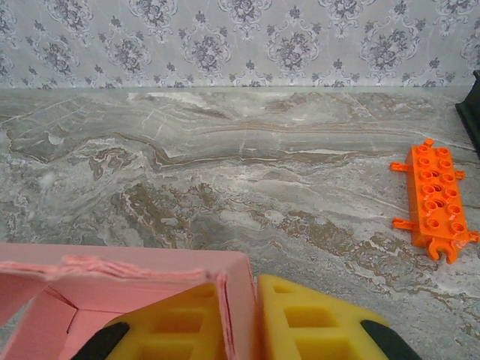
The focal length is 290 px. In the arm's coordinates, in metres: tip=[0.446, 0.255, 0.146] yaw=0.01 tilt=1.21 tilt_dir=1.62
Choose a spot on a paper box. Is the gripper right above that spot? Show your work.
Paper box: pixel (69, 271)
Going straight down, the gripper lands: below the picture
Gap right in the picture ~ -0.039 m
Gap up in the picture ~ -0.006 m (measured in the arm's xy plane; from this camera angle, the point appears above the landing spot)
Picture right, in the arm's axes = (cos(yaw), sin(yaw)) = (cos(0.01), sin(0.01)) = (1.000, 0.010)
Picture up, in the arm's axes = (-sin(yaw), cos(yaw)) = (-0.010, 1.000)
Move = gap right * picture right + gap up * picture up = -0.039 * (1.000, 0.010) + (-0.006) * (-0.010, 1.000) = (-0.039, -0.006) m
Goal = tip + move = (0.446, 0.255) + (-0.039, -0.006) = (0.407, 0.249) m
Distance to move = sqrt((-0.039)**2 + (-0.006)**2) = 0.039 m
Lined up (within 0.02 m)? 0.039 >= 0.02, so no
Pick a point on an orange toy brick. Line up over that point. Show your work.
Orange toy brick: pixel (437, 224)
Going straight down, the gripper lands: below the picture
Gap right in the picture ~ 0.131 m
Gap up in the picture ~ 0.083 m
Picture right, in the arm's axes = (cos(yaw), sin(yaw)) = (cos(0.01), sin(0.01)) = (1.000, 0.010)
Picture up, in the arm's axes = (-sin(yaw), cos(yaw)) = (-0.010, 1.000)
Move = gap right * picture right + gap up * picture up = 0.131 * (1.000, 0.010) + 0.083 * (-0.010, 1.000) = (0.130, 0.084) m
Goal = tip + move = (0.446, 0.255) + (0.130, 0.084) = (0.576, 0.339) m
Distance to move = sqrt(0.130**2 + 0.084**2) = 0.155 m
Lined up before moving (within 0.02 m)? 0.155 >= 0.02, so no
